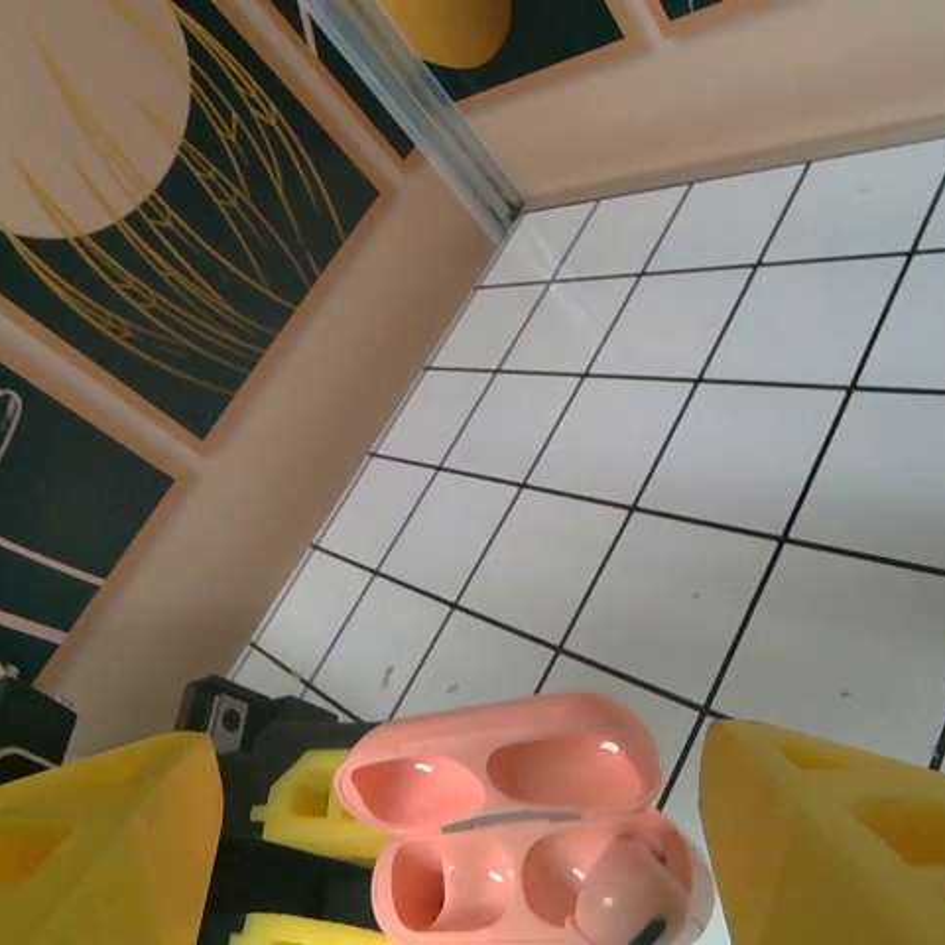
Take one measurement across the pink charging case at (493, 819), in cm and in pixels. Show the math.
True span ≈ 5.5 cm
Opposite edges: (361, 819), (666, 819)
Span in the image = 666 − 361 = 305 px
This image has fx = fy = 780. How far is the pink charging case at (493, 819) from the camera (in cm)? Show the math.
Distance from the camera = focal length × true span / span in the image = 780 × 5.5 / 305 = 14.1 cm
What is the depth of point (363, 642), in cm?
58.4
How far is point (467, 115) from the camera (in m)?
0.788
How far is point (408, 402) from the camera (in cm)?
73.8
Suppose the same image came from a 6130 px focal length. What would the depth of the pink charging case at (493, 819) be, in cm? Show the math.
Distance from the camera = focal length × true span / span in the image = 6130 × 5.5 / 305 = 110.5 cm
